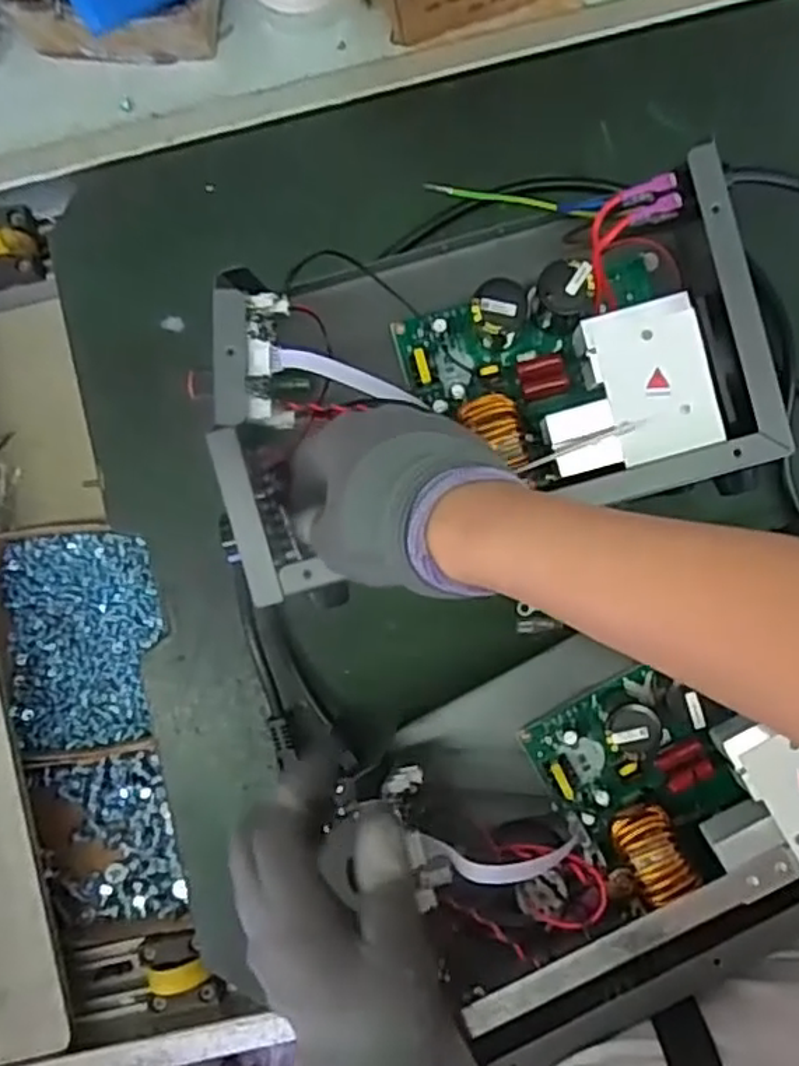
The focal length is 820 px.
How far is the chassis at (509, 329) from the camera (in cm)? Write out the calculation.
Opposite edges: (205, 447), (757, 299)
Real size ≈ 31.7 cm
Size in pixels = √((757 - 205)² + (447 - 299)²) = 571 px
Depth = focal length · real size / size in pixels = 820 · 31.7 / 571 = 45.5 cm
